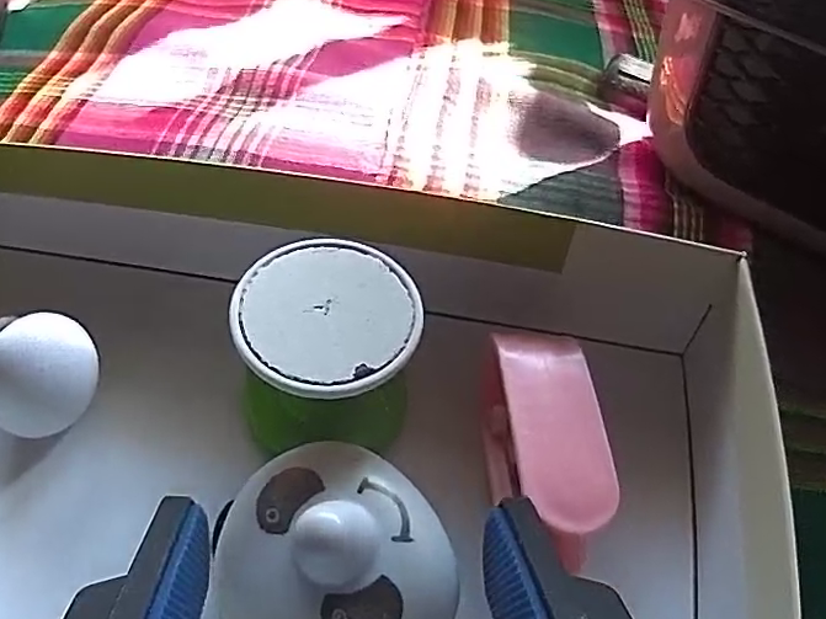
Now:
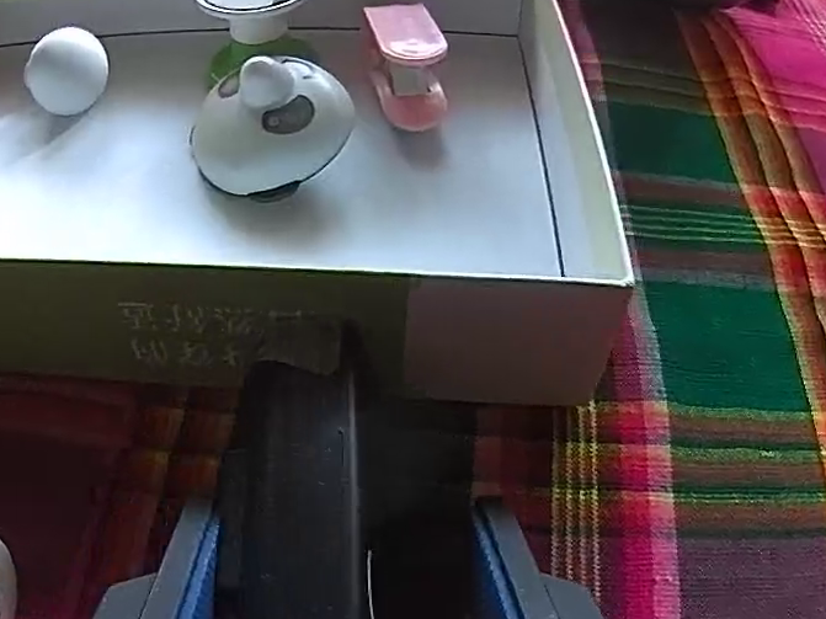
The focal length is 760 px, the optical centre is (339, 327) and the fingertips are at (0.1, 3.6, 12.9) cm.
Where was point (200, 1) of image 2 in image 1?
[239, 342]
